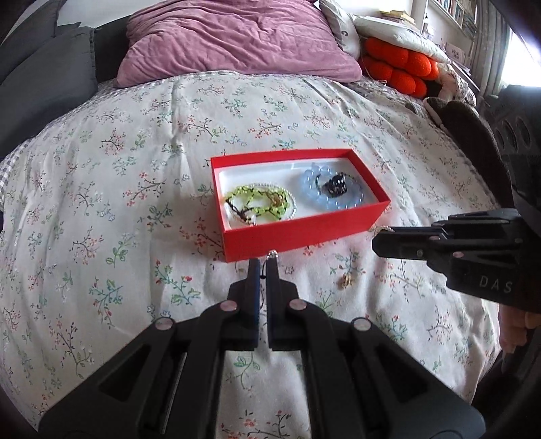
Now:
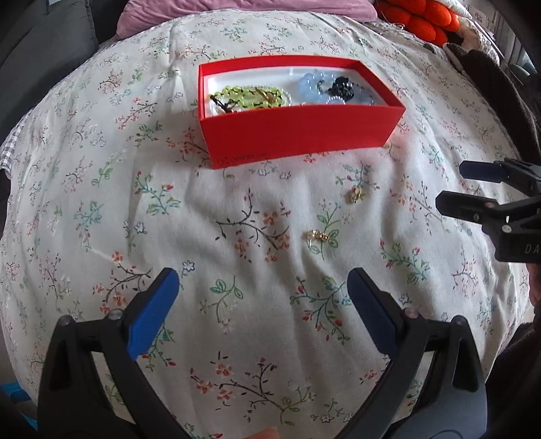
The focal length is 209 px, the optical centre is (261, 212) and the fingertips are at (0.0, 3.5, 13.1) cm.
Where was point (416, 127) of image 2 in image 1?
[398, 204]
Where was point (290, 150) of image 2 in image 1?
[292, 245]
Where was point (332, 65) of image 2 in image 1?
[328, 156]
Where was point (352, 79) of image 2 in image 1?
[344, 169]
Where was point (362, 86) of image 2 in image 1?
[353, 176]
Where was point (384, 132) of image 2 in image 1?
[371, 220]
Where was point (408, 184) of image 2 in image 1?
[389, 264]
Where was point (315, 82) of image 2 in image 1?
[314, 178]
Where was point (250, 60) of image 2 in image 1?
[256, 155]
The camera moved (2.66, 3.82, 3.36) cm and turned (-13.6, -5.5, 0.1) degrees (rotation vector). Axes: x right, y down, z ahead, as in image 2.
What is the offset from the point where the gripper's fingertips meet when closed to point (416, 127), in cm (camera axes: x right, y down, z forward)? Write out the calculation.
Match in image 1: (398, 204)
Lens distortion: too large to triangulate
Depth ≈ 19.7 cm
Right of the camera ≈ 20.1 cm
Down from the camera ≈ -10.9 cm
Offset = (right, down, depth) - fingertips = (20.1, -10.9, 19.7) - (0.0, 3.5, 13.1) = (20.1, -14.4, 6.6) cm
Between the fingers? no
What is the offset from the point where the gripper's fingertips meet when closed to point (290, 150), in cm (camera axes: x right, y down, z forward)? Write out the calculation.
Match in image 1: (292, 245)
Lens distortion: too large to triangulate
Depth ≈ 16.9 cm
Right of the camera ≈ 2.5 cm
Down from the camera ≈ -5.3 cm
Offset = (right, down, depth) - fingertips = (2.5, -5.3, 16.9) - (0.0, 3.5, 13.1) = (2.5, -8.8, 3.8) cm
Between the fingers? no
